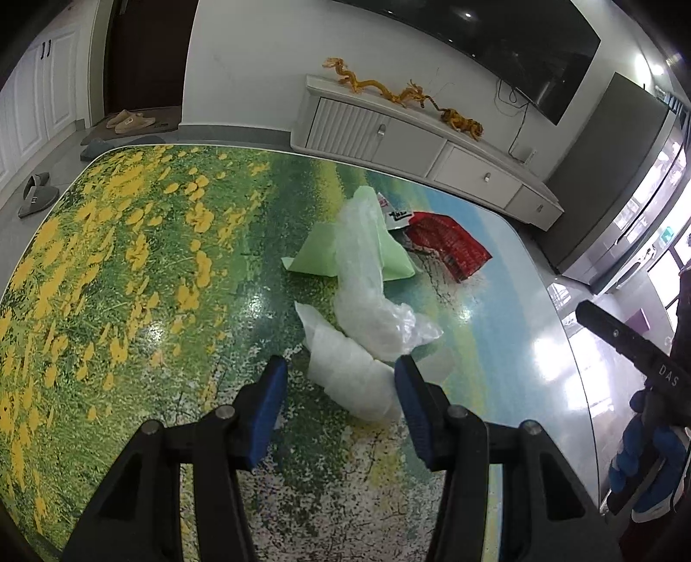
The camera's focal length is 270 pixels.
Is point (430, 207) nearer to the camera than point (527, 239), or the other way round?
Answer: point (430, 207)
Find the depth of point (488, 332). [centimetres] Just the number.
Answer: 19.5
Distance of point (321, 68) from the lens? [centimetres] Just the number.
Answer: 87.8
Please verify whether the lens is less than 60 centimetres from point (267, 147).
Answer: Nope.
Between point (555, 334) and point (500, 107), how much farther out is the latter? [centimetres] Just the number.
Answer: 80.2
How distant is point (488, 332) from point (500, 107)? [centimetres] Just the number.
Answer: 158.3
